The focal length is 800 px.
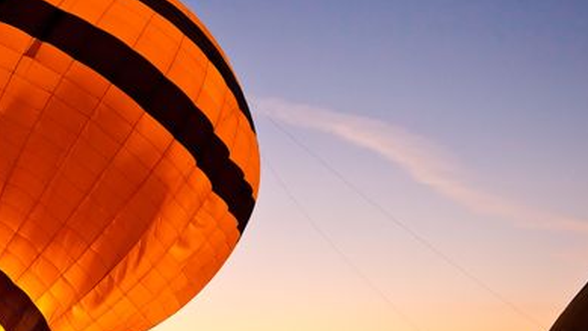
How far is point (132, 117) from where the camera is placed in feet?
61.7

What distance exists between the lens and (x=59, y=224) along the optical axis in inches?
722

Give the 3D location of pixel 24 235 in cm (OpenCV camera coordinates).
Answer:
(-628, 160, 1810)

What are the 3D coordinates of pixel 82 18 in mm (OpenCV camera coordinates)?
(-5057, -3516, 19018)

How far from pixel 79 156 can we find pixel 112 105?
4.72ft

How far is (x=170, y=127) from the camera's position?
19411 millimetres

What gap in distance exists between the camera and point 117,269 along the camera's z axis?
19340 millimetres

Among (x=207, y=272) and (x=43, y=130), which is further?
(x=207, y=272)

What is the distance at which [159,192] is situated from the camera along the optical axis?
1925 centimetres

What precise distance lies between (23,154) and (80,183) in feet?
4.84

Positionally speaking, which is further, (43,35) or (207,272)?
(207,272)

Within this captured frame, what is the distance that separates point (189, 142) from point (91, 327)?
529 cm

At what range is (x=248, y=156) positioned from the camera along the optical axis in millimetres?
22546

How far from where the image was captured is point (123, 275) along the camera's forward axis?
19.5 meters

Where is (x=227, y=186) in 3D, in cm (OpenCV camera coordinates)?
(-178, 56, 2132)

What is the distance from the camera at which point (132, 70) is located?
19.1 meters

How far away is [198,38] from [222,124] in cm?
240

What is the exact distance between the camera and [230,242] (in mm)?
22423

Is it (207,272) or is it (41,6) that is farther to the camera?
(207,272)

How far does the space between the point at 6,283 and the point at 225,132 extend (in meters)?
6.86

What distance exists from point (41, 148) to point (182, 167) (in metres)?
3.46
